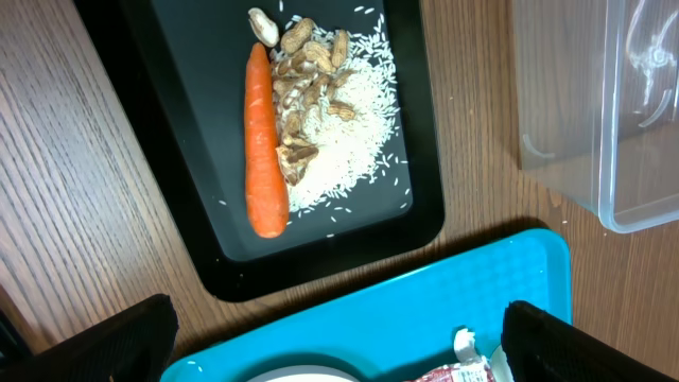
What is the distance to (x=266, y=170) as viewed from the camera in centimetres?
24.1

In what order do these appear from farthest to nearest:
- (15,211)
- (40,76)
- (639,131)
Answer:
(639,131)
(15,211)
(40,76)

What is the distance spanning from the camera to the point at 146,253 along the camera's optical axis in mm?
272

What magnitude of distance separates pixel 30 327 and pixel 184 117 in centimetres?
21.5

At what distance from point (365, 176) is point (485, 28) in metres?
0.147

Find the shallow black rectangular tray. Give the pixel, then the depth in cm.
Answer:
(207, 159), 25.5 cm

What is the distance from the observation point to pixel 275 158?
9.49 inches

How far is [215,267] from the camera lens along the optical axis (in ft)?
0.883

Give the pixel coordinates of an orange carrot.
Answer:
(266, 139)

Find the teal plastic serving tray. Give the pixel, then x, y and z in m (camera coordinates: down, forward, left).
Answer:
(424, 309), at (0.118, 0.346, -0.085)

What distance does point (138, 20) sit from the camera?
8.58 inches

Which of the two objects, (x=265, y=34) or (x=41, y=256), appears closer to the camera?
(x=265, y=34)

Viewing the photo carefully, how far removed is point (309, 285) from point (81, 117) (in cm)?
21.7

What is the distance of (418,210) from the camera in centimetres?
29.5

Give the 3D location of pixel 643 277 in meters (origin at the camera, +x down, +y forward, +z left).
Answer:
(0.100, 0.401, -0.356)

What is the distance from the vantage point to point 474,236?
330 mm

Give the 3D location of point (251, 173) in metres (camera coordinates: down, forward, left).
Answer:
(-0.013, 0.242, 0.062)

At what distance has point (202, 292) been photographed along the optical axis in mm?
294

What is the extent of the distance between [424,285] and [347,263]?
0.340 ft

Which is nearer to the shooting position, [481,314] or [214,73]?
[214,73]
